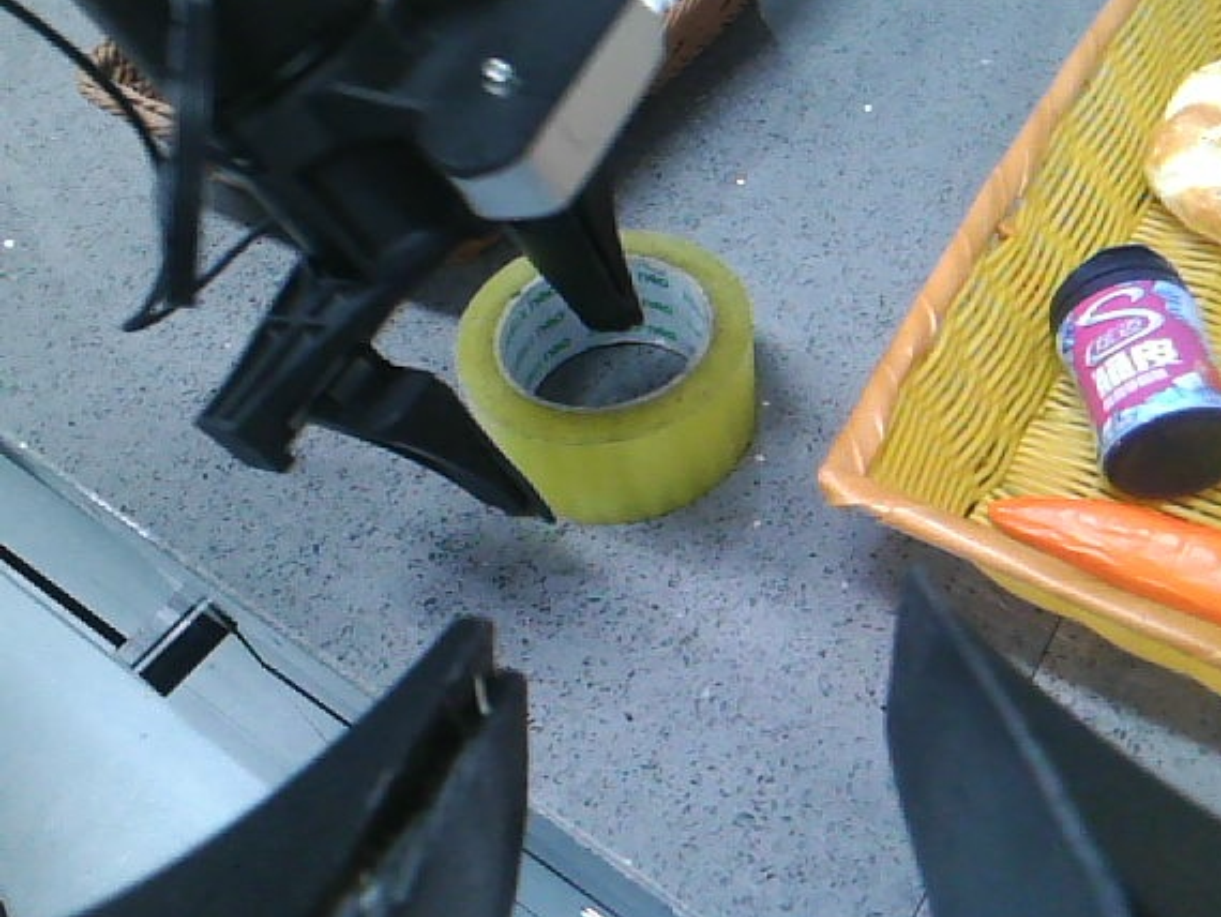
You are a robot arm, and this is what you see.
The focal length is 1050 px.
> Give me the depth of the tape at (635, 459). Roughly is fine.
Looks like 36 cm.
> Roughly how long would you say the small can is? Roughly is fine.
It comes to about 9 cm.
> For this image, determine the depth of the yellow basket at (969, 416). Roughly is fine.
Maybe 36 cm.
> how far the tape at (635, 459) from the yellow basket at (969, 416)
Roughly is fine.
Around 12 cm, point to point.
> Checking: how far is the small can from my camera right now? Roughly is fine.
Roughly 34 cm.
